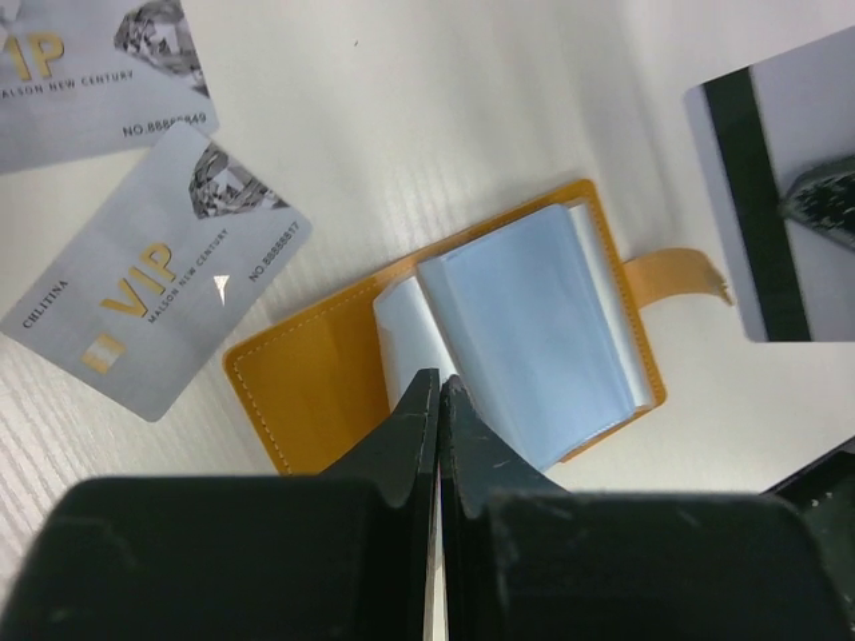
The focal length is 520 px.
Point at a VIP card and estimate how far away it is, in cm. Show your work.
Pixel: (138, 301)
Opposite edges: (76, 375), (245, 170)
Size in the image = √((245 − 76)² + (375 − 170)²) = 266 px
True size ≈ 8.5 cm
Depth = focal length × true size / size in the image = 520 × 8.5 / 266 = 16.6 cm
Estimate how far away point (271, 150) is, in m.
0.174
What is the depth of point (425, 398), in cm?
12.0
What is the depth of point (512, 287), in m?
0.203
